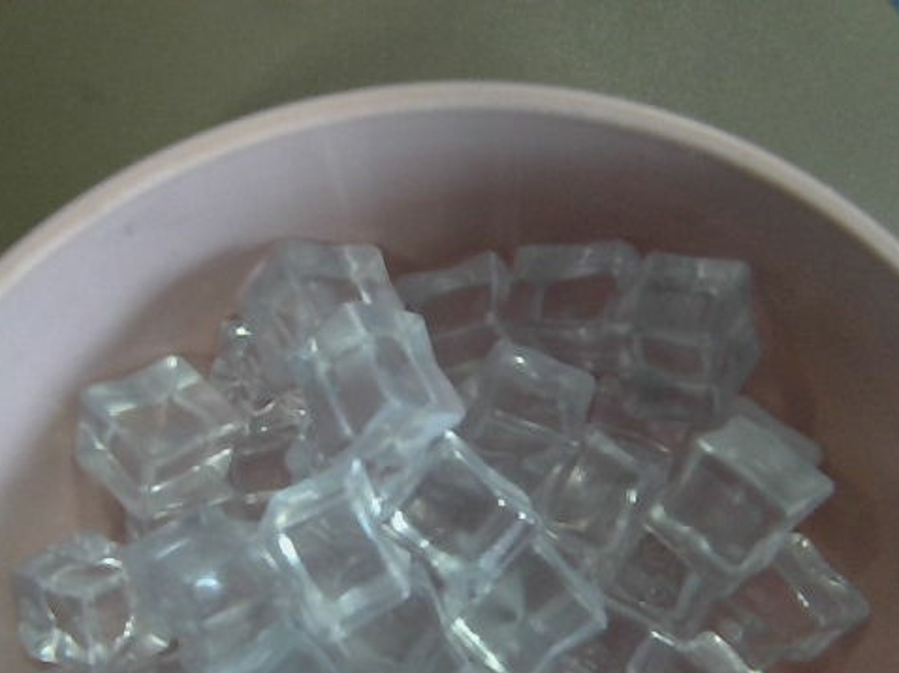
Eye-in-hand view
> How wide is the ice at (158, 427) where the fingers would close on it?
I'd estimate 3.2 cm.
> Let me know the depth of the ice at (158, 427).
The ice at (158, 427) sits about 17.0 cm away.
